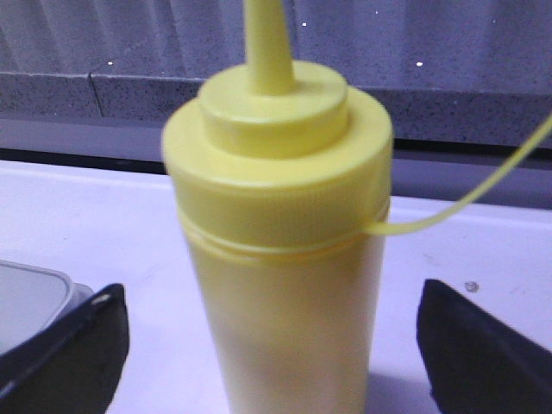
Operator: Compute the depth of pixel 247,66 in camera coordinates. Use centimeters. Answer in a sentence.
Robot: Along the camera's viewing axis, pixel 247,66 is 11.4 cm out.
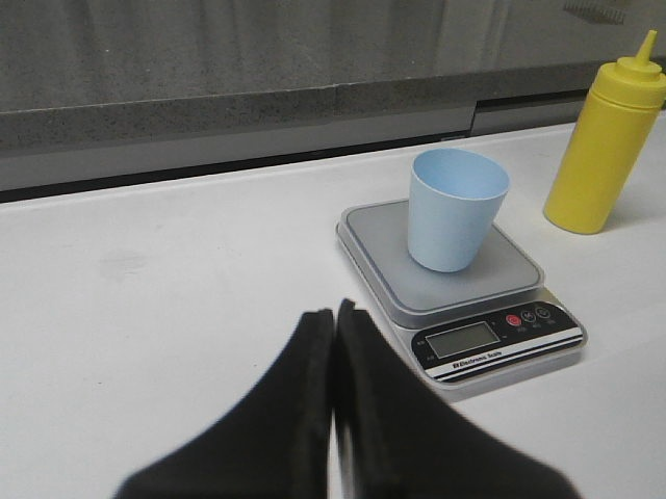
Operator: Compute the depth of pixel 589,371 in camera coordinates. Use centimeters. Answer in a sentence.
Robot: Along the camera's viewing axis, pixel 589,371 is 39.6 cm out.
